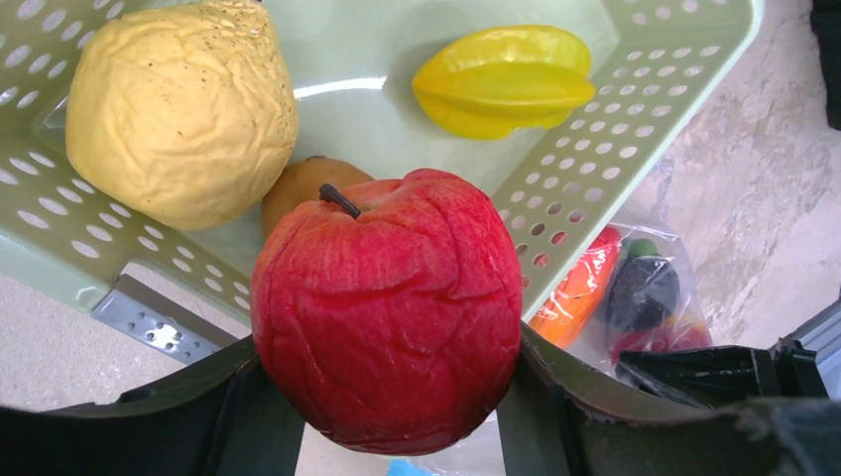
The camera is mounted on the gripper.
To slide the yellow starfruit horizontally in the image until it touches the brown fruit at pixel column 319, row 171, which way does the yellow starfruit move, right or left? Left
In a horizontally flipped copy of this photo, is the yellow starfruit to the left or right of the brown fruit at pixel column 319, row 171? Left
